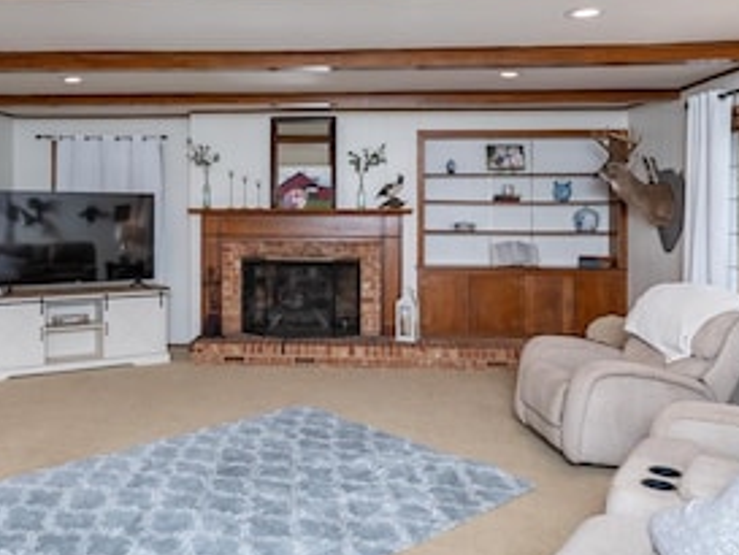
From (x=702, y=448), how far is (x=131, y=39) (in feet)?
11.1

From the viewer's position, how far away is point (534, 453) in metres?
4.14

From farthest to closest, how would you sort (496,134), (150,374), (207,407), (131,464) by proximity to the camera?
(496,134) → (150,374) → (207,407) → (131,464)

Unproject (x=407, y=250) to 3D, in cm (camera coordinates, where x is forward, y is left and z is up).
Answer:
(668, -30, 27)

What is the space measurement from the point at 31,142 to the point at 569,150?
5.34 metres

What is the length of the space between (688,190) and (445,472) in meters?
2.95

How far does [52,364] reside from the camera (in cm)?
565

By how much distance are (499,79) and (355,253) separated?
2082mm

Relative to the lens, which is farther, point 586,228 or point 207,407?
point 586,228

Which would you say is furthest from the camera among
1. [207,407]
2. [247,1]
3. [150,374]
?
[150,374]

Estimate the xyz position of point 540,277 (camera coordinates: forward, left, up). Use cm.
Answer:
(671, -151, 2)

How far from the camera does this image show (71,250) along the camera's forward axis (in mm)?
5913

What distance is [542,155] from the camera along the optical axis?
23.0 feet

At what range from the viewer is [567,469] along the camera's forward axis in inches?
153

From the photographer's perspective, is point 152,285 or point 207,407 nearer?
point 207,407

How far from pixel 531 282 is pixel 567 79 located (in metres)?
2.02

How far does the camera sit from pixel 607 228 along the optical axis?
6.95m

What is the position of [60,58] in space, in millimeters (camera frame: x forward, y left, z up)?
(3989, 1895, 1342)

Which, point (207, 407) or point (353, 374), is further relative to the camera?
point (353, 374)

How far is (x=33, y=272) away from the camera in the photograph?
5720 mm

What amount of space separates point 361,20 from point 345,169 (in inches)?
126

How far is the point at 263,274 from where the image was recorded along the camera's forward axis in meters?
6.64

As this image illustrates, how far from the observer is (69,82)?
5055 mm
